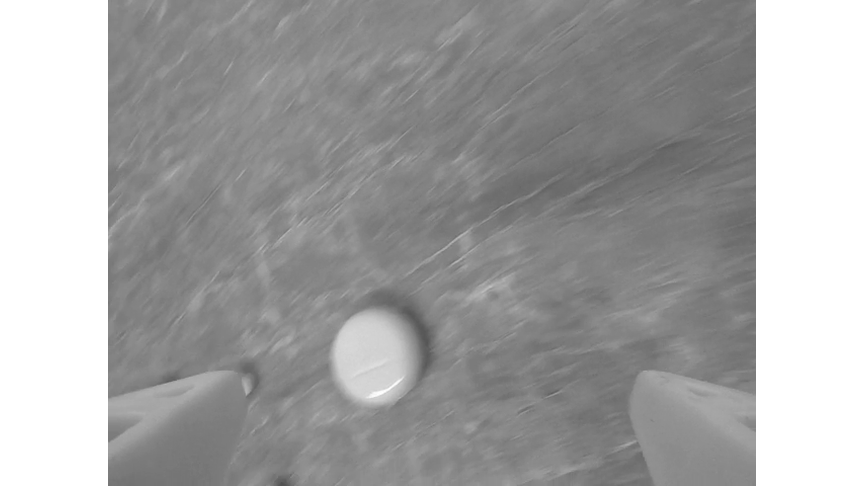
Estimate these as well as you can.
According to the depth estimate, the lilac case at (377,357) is 8 in from the camera.
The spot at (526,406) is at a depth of 7 in.
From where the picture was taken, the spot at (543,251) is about 8 in away.
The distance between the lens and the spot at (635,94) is 8 in.
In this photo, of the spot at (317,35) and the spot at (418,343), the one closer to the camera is the spot at (418,343).
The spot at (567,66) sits 8 in from the camera.
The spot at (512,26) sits 9 in from the camera.
